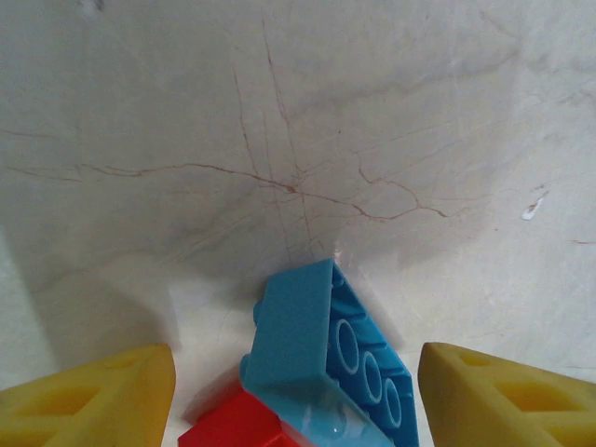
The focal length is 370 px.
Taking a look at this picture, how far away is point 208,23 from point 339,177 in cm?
4.6

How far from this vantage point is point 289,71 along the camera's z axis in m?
0.079

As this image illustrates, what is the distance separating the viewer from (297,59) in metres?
0.079

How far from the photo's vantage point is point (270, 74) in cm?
7.8

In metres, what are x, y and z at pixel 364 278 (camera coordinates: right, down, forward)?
(0.022, 0.017, 0.112)

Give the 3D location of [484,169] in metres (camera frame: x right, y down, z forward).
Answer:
(0.058, -0.016, 0.109)

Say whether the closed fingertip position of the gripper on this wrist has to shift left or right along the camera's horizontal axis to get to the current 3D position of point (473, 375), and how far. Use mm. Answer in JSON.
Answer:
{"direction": "right", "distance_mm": 34}

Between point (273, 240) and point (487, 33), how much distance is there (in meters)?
0.075

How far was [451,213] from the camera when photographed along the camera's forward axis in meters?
0.112

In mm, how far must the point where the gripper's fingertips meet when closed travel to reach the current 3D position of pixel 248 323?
19

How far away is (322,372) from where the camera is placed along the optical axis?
2.76 inches

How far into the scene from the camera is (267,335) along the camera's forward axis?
0.085 metres

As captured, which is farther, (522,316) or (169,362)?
(522,316)

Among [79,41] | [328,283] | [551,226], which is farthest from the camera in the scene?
[551,226]

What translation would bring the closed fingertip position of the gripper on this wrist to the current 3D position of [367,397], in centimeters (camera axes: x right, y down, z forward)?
(1.8, 0.8, -0.2)

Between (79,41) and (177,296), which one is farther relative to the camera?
(177,296)

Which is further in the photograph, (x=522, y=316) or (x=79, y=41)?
(x=522, y=316)

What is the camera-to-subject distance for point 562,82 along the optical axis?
0.105 metres

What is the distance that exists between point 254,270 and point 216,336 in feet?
0.075

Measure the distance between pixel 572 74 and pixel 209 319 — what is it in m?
0.125

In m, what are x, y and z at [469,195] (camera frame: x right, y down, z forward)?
(0.054, -0.009, 0.112)

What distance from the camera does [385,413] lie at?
9.9 cm

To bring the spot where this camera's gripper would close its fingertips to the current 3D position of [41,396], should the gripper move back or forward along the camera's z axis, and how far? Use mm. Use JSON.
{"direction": "back", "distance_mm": 26}

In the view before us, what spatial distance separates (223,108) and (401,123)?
4.6cm

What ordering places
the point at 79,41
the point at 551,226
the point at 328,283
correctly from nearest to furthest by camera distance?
the point at 79,41 → the point at 328,283 → the point at 551,226

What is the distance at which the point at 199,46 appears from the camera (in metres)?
0.072
